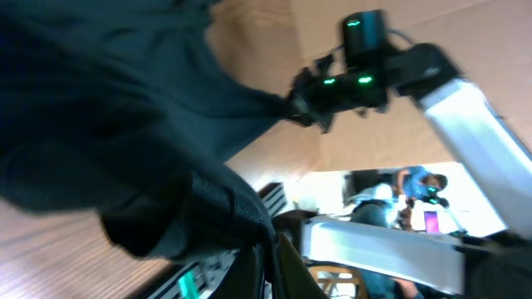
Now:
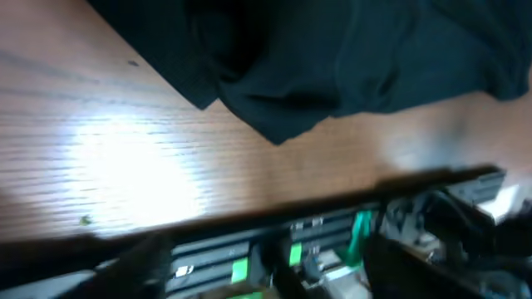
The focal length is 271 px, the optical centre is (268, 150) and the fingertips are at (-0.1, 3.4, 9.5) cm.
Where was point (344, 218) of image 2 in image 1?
[171, 288]
